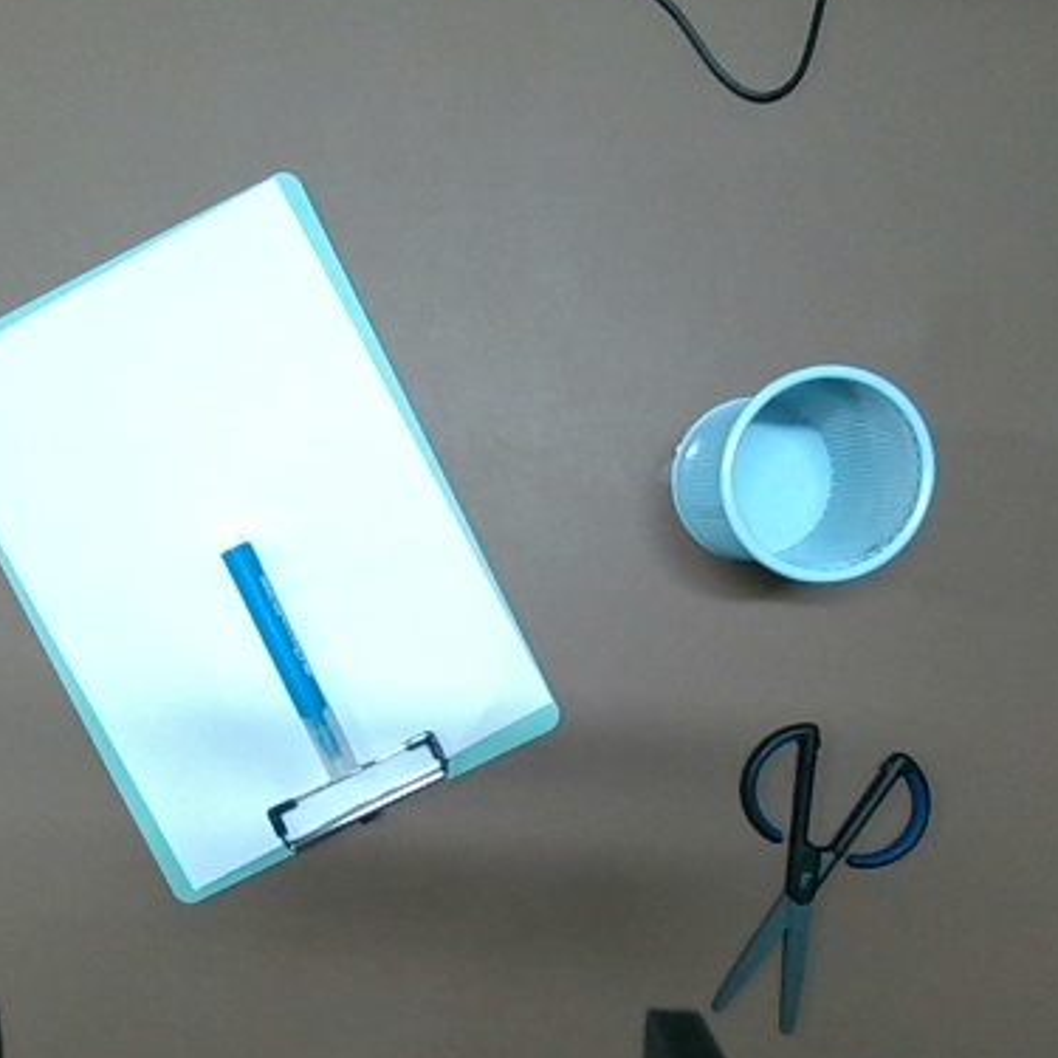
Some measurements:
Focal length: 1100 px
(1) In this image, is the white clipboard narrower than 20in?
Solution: yes
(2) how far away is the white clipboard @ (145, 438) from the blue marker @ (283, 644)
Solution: 4.9in
